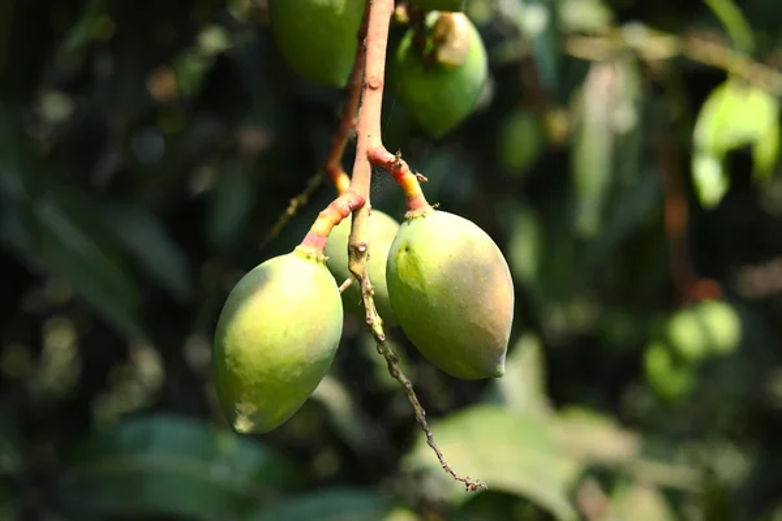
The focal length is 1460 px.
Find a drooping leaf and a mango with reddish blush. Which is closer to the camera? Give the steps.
Drooping leaf: pixel (733, 133), depth: about 101.0 cm
Mango with reddish blush: pixel (452, 293), depth: about 63.2 cm
Comparison: 63.2 < 101.0
Closer to the camera: mango with reddish blush
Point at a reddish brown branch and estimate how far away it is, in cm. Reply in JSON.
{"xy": [679, 228], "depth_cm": 127.4}
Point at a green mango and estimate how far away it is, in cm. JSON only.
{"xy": [275, 340], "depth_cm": 62.2}
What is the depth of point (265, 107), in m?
1.129
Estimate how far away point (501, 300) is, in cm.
64.4
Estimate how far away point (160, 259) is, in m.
1.138
